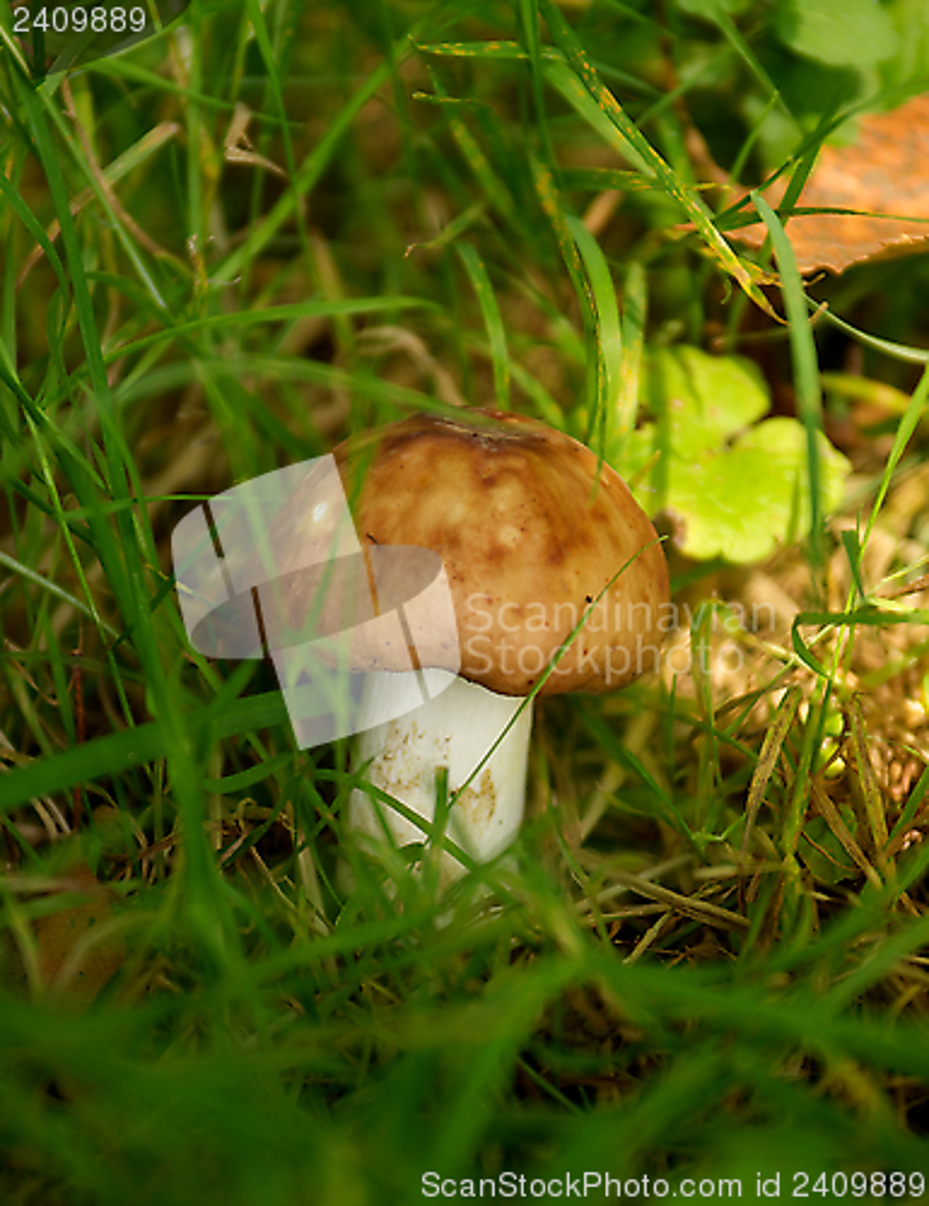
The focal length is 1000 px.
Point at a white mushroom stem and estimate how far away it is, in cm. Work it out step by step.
Pixel: (450, 748)
Edges: (389, 676), (498, 852)
Size in the image = √((498 − 389)² + (852 − 676)²) = 207 px
Actual size ≈ 3.2 cm
Depth = focal length × actual size / size in the image = 1000 × 3.2 / 207 = 15.5 cm
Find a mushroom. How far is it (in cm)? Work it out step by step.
Pixel: (510, 609)
Edges: (447, 879), (529, 420)
Size in the image = √((529 − 447)² + (879 − 420)²) = 466 px
Actual size ≈ 6.4 cm
Depth = focal length × actual size / size in the image = 1000 × 6.4 / 466 = 13.7 cm
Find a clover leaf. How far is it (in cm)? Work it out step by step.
Pixel: (725, 459)
Edges: (647, 363), (795, 539)
Size in the image = √((795 − 647)² + (539 − 363)²) = 230 px
Actual size ≈ 4.1 cm
Depth = focal length × actual size / size in the image = 1000 × 4.1 / 230 = 17.8 cm
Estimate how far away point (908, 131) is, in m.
0.185
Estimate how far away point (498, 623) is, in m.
0.129
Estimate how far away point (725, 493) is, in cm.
17.4
